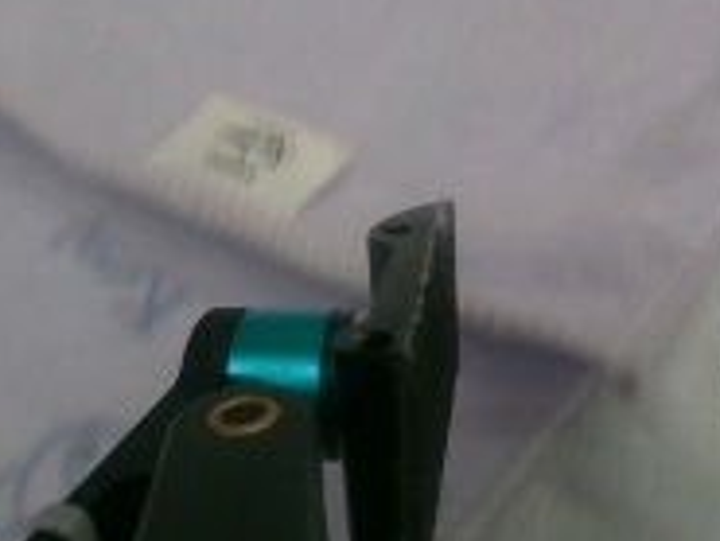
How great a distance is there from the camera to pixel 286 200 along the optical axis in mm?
148

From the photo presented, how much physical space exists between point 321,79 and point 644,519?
9.7 cm

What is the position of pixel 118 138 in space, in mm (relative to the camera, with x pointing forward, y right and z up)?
(159, -42, 24)

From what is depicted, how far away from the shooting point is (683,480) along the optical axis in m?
0.115

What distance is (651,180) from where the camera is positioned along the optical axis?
0.141 metres

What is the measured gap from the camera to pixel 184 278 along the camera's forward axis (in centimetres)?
14.2

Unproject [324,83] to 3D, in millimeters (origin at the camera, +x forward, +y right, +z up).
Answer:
(160, -6, 35)

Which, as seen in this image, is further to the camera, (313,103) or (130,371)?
(313,103)

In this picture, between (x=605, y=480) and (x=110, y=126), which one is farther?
(x=110, y=126)

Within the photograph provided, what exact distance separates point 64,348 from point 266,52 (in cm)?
6.6

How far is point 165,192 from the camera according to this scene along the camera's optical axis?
151 millimetres

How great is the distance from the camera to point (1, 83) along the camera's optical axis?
0.169 m

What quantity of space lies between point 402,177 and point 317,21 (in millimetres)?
42

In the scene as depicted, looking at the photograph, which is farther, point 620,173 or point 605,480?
point 620,173

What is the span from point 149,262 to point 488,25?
7.8 centimetres

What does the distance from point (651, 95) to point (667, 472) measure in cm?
7.2

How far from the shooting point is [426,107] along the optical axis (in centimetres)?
15.5

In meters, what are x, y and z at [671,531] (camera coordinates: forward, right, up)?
(0.111, 0.043, -0.036)

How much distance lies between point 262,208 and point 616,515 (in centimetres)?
7.6

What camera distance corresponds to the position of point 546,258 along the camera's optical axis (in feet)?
0.445

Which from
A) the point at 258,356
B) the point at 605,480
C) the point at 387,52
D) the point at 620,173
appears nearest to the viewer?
the point at 258,356

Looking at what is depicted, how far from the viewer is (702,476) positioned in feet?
0.375

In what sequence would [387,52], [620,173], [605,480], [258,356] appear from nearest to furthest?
[258,356] → [605,480] → [620,173] → [387,52]
